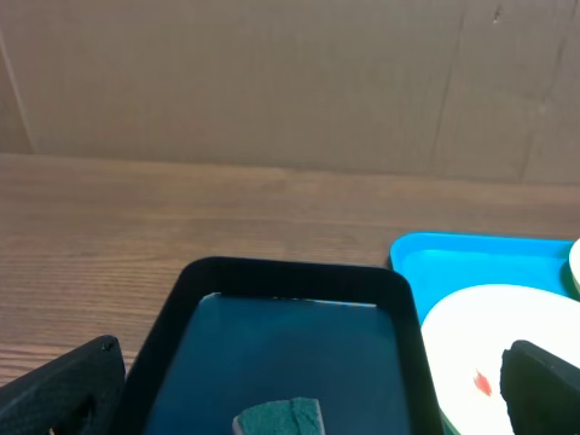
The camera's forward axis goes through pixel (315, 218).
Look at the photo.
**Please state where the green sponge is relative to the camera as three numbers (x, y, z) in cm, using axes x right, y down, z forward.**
-1.7, 11.4, 22.4

